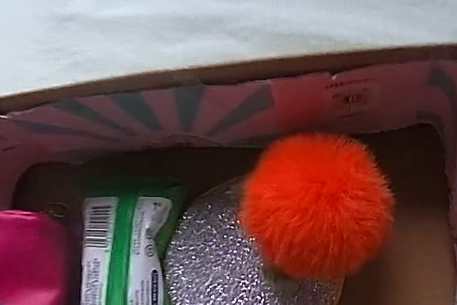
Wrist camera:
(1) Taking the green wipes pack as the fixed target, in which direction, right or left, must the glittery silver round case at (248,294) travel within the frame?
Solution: Left.
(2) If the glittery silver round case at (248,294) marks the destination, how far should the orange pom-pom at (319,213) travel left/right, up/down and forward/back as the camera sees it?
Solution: Left by 3 cm, then down by 5 cm, then forward by 6 cm.
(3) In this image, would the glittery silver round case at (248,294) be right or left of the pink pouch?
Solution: Right.
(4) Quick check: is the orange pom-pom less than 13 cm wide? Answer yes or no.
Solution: Yes.
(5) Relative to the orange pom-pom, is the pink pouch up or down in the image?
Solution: Down.
